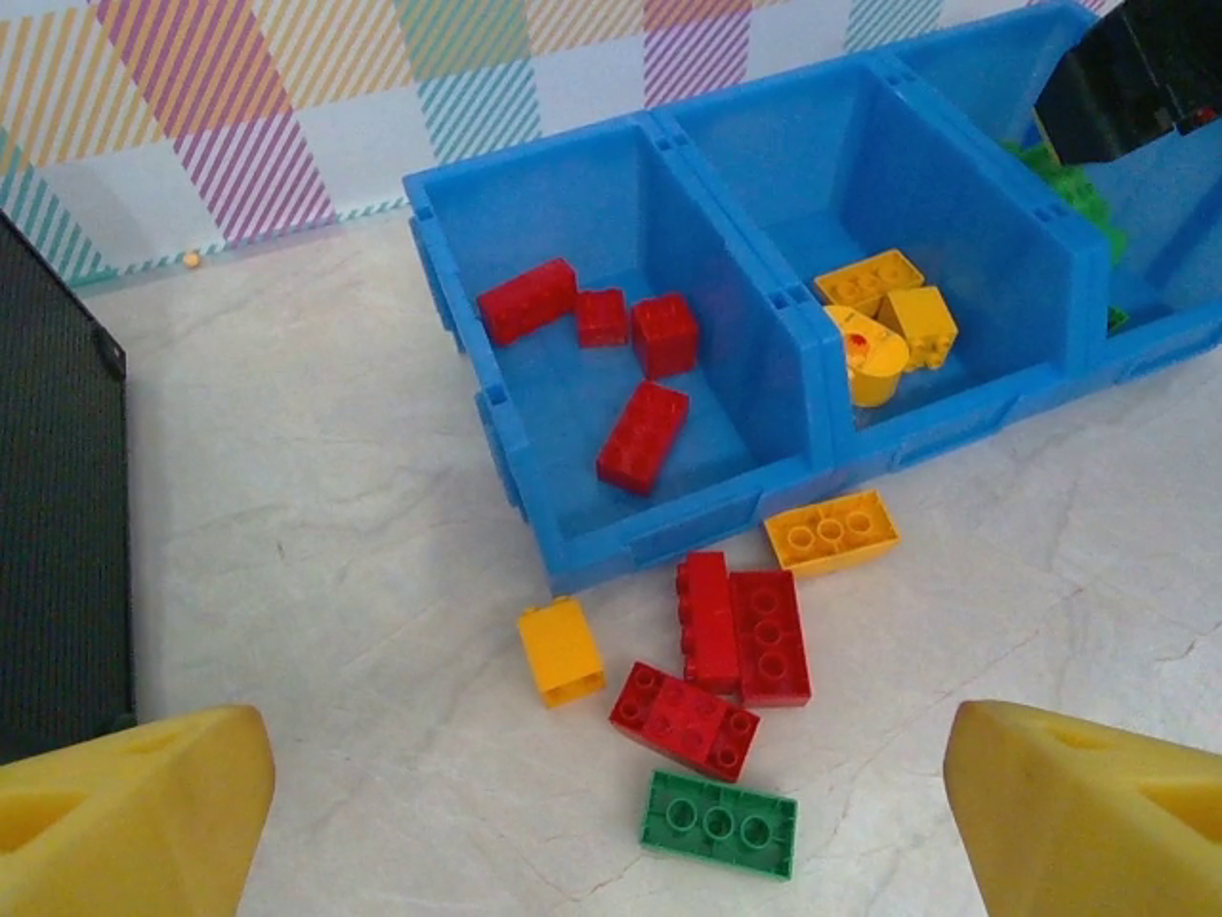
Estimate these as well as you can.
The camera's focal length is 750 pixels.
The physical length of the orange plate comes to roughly 65mm.
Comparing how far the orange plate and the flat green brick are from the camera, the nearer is the flat green brick.
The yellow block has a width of 34mm.
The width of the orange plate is 35mm.
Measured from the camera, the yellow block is 353mm away.
